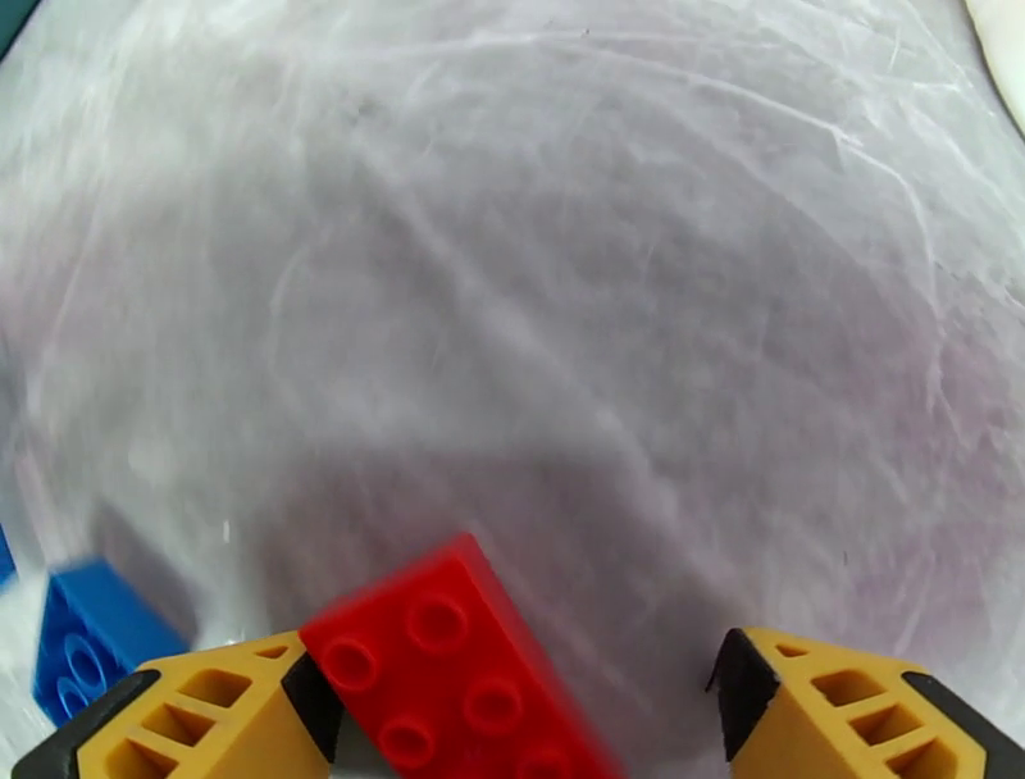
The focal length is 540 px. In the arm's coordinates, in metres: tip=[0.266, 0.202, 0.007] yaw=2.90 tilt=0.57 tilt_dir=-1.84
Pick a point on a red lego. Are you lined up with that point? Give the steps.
Red lego: at (441, 665)
Spot straight below the gripper: (537, 661)
Error right in the picture: about -0.014 m
Error up in the picture: about 0.008 m
Picture right, in the arm's axes = (cos(yaw), sin(yaw)) = (cos(2.90), sin(2.90)) = (-0.971, 0.239)
Picture up, in the arm's axes = (-sin(yaw), cos(yaw)) = (-0.239, -0.971)
Move = error right * picture right + error up * picture up = -0.014 * (-0.971, 0.239) + 0.008 * (-0.239, -0.971) = (0.012, -0.011) m
Target = tip + move = (0.266, 0.202) + (0.012, -0.011) = (0.278, 0.191) m
Distance to move = sqrt(0.012^2 + (-0.011)^2) = 0.016 m
Lined up (within 0.02 m)? 0.016 < 0.02, so yes
